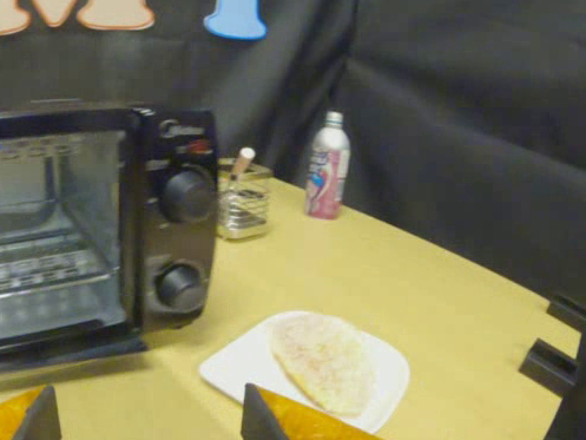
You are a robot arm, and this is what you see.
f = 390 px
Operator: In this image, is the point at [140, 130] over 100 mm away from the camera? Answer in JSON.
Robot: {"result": true}
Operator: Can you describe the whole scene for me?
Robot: A black toaster oven stands on the left of a yellowish table, with a white plate holding a flat, pale food item in front and to its right. Behind them are a small metal wire basket and a pink and white bottle, against a dark cloth-like backdrop with some colourful shapes at the top. Dark gripper fingers with orange parts poke in along the bottom edge.
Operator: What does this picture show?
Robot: It shows a yellowish tabletop with a black toaster oven, a flat piece of food on a white plate, a small wire basket and a pink and white bottle, with gripper fingers at the bottom edge.
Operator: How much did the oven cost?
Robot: The photo doesn't show what the oven cost, so I can't tell.
